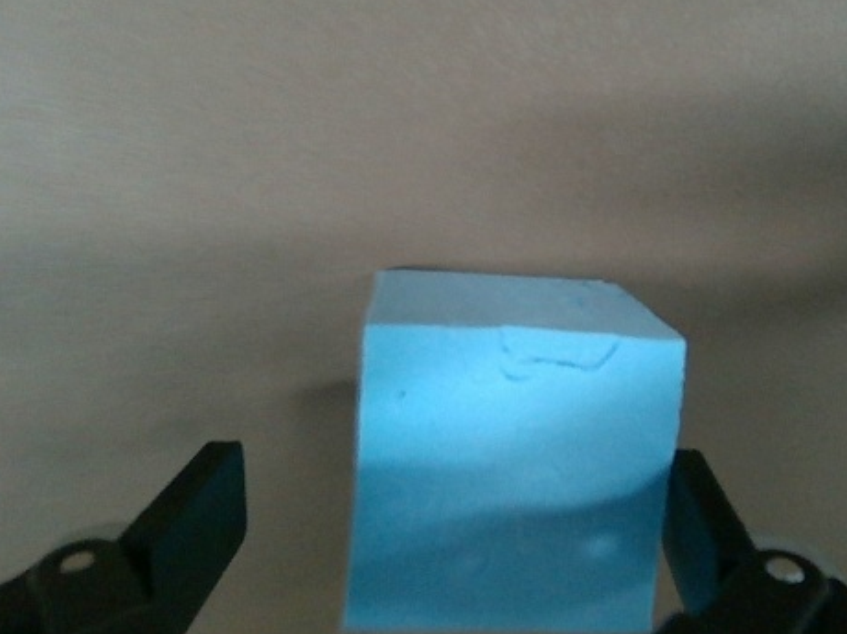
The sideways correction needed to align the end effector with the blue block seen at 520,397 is 14 millimetres to the right.
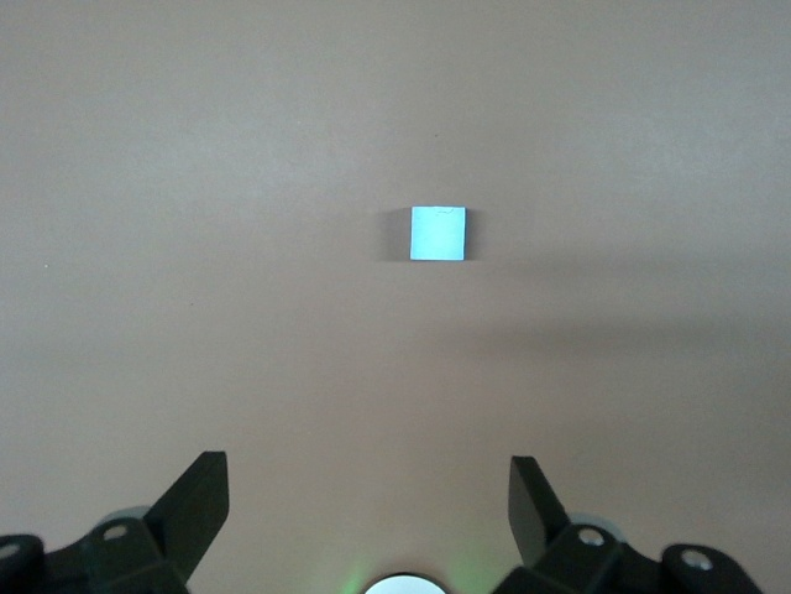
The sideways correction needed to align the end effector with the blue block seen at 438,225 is 53 millimetres to the right.
